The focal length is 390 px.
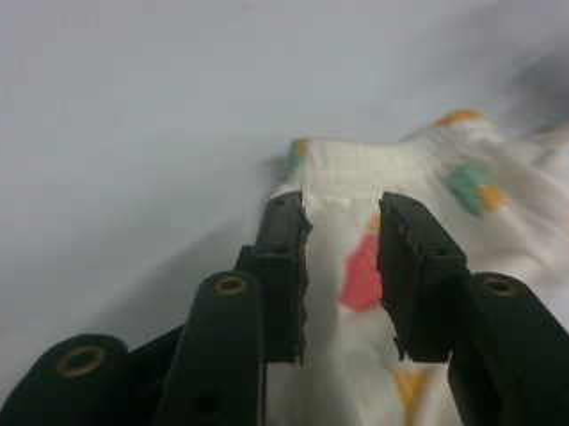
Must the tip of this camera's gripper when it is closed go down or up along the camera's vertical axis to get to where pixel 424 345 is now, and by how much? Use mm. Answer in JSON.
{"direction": "down", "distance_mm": 18}

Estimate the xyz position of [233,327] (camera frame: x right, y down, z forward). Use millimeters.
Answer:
(-8, 18, 62)

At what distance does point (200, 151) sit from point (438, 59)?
148mm

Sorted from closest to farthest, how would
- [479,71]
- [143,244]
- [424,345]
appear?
[424,345] → [143,244] → [479,71]

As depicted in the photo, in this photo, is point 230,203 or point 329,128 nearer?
point 230,203

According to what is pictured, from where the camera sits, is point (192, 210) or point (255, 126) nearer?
point (192, 210)

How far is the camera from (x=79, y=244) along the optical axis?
0.418 feet

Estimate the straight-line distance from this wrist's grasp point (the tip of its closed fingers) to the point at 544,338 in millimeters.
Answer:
63

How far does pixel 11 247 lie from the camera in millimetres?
123

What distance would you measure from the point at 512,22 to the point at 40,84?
278mm

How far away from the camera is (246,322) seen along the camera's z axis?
63mm

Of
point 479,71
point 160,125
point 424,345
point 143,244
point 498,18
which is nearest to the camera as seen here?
point 424,345

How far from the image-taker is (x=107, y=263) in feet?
0.41

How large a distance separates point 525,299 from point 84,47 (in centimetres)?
18.1

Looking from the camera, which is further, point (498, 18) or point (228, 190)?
point (498, 18)

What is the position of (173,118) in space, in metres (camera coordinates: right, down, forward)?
(-0.044, -0.038, 0.157)

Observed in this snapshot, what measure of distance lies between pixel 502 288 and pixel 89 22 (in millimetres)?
188

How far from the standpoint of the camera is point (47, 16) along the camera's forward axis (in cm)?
16.7

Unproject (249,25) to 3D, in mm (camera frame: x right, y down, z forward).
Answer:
(-17, -93, 192)

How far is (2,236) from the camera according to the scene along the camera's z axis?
124 mm

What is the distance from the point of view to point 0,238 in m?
0.12

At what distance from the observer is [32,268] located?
12.1cm

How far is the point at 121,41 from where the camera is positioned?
17.0 centimetres

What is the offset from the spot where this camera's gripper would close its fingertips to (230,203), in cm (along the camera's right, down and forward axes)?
(-3.6, -1.1, 3.2)

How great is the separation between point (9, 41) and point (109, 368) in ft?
0.52

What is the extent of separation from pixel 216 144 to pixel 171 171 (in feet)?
0.07

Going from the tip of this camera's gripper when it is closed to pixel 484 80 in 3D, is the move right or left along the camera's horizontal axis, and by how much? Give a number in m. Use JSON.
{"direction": "right", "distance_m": 0.098}
